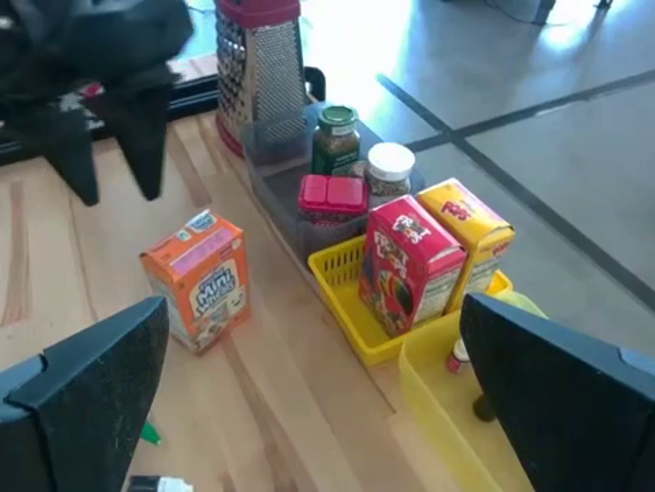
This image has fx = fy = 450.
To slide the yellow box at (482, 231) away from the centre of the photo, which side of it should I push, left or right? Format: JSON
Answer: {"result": "left"}
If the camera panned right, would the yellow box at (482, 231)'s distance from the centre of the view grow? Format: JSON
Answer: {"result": "no"}
